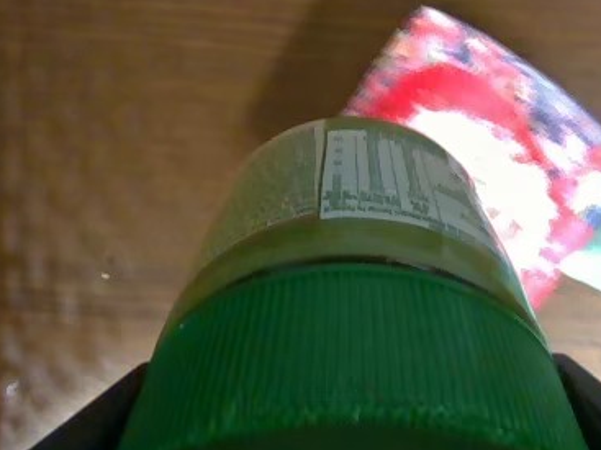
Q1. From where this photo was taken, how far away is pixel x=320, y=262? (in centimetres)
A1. Roughly 7.1 centimetres.

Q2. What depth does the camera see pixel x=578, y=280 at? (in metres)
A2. Maybe 0.295 metres.

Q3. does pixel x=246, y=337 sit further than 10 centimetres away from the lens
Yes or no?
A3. no

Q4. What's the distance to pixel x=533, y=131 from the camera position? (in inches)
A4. I'd estimate 8.9 inches.

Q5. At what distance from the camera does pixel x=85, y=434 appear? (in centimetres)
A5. Estimated at 7.2 centimetres.

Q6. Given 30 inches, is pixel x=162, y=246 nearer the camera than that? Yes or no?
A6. yes

